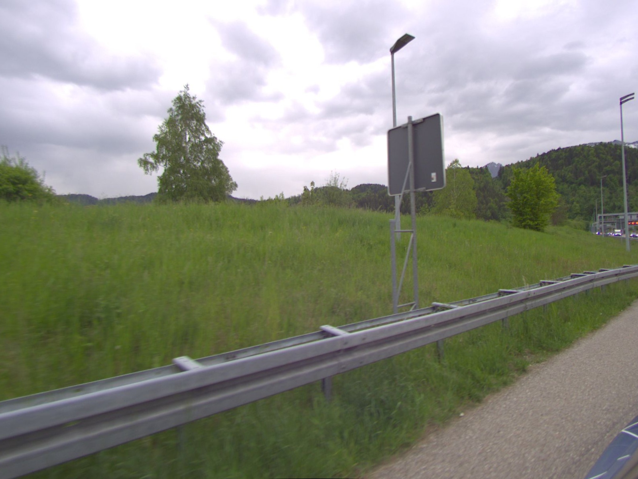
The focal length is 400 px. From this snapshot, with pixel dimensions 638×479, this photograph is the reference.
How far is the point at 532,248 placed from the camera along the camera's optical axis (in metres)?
17.8

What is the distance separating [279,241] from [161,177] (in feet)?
86.9

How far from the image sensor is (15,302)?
3843 millimetres

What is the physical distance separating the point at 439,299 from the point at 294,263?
2760 millimetres

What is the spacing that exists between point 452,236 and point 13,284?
15821 mm

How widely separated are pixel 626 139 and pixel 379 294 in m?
29.4

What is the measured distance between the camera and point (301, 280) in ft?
21.5

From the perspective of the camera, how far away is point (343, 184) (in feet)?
95.1

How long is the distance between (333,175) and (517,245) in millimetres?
14696

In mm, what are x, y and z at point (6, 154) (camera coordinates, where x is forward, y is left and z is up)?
(15256, 12126, 3178)

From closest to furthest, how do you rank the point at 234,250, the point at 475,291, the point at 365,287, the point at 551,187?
the point at 365,287 → the point at 234,250 → the point at 475,291 → the point at 551,187

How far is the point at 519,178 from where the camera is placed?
35.0 meters

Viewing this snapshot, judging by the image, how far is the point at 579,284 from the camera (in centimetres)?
777

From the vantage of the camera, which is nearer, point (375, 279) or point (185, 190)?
point (375, 279)

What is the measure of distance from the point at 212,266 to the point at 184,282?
3.52ft

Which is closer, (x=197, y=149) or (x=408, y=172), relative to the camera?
(x=408, y=172)

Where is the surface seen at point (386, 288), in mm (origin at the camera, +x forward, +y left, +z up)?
(6874, -1168, -816)

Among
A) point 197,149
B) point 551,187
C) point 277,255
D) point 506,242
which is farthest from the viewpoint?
point 551,187

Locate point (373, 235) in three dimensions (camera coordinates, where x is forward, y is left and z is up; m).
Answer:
(11.32, -1.56, 0.12)

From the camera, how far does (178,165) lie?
31.1 meters

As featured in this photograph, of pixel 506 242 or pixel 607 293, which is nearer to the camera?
pixel 607 293

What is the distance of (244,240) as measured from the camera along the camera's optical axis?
28.6ft

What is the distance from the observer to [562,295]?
7055 millimetres
